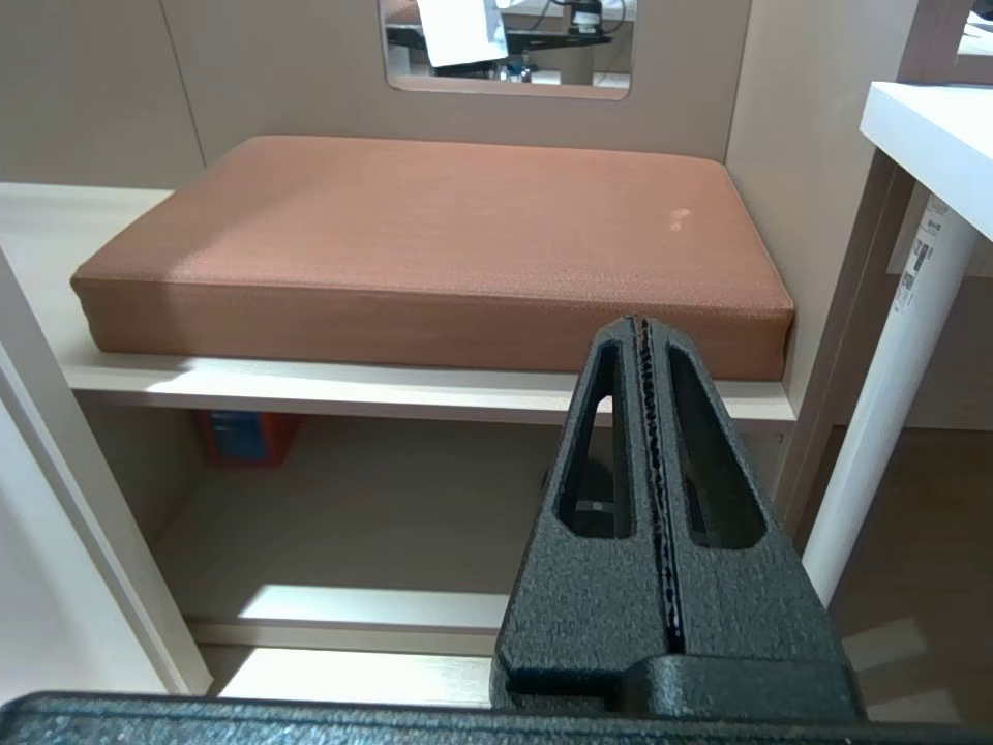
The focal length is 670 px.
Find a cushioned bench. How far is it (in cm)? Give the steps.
Position in the image: (447, 243)
Edges: (111, 239), (776, 270)
Span in pixels = √((776 - 111)² + (270 - 239)²) = 666 px
Actual span ≈ 64.4 cm
Distance from the camera = focal length · actual span / span in pixels = 670 · 64.4 / 666 = 64.8 cm
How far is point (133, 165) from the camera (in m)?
0.94
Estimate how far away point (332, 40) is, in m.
0.86
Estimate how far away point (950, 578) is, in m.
0.97
